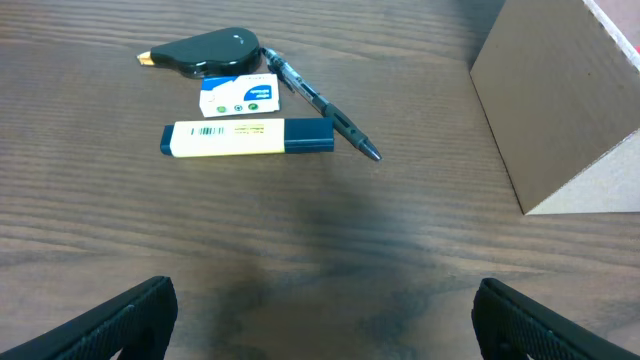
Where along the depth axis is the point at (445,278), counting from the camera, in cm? 18.6
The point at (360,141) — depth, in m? 0.224
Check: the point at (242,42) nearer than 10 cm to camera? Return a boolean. False
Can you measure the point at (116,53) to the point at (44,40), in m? 0.069
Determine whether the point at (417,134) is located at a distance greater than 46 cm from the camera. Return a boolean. False
